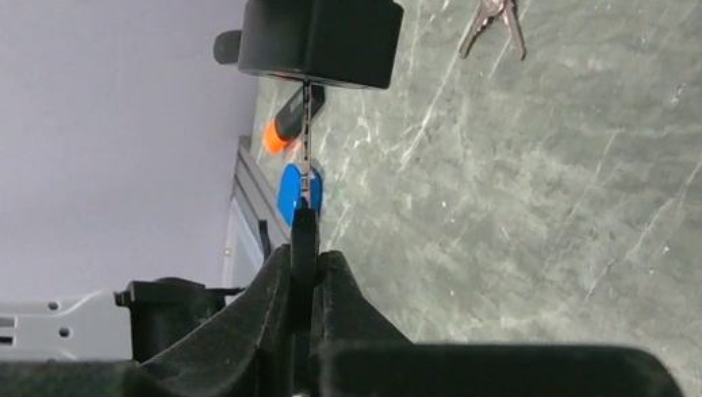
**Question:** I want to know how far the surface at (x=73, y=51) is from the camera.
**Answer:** ~0.545 m

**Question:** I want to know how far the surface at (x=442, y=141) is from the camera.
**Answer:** ~0.303 m

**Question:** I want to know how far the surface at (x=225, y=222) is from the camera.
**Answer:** ~0.698 m

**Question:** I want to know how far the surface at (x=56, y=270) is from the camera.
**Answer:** ~0.637 m

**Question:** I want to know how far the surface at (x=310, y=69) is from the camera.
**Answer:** ~0.110 m

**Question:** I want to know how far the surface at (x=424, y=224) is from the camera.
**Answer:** ~0.320 m

